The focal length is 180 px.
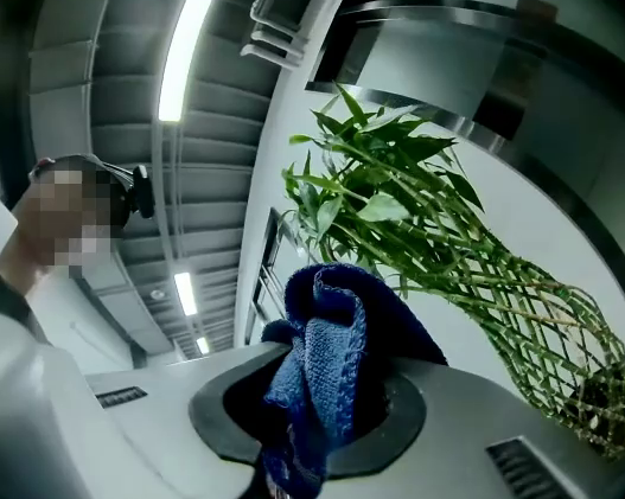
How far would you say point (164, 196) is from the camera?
5.859 feet

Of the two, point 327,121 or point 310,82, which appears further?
point 310,82

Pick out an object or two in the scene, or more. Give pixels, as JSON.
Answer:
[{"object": "plant", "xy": [467, 264]}, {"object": "cloth", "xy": [320, 377]}]

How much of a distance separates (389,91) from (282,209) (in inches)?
54.00

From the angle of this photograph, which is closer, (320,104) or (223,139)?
(320,104)

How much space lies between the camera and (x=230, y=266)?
3.306m

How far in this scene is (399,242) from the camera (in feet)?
1.418

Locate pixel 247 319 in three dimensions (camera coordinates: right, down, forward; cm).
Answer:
(-137.9, 148.4, 356.0)

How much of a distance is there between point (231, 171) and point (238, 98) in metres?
0.884

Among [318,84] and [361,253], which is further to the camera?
[318,84]

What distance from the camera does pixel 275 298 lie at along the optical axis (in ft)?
7.855

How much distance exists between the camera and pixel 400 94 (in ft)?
2.384

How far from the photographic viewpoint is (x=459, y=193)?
516 mm

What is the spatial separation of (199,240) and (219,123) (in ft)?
5.582

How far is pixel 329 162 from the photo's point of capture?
1.751 ft

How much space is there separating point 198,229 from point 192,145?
3.984 ft

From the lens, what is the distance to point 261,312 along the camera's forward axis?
2991 mm

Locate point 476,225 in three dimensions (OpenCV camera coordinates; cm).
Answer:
(41.4, -5.9, 36.1)
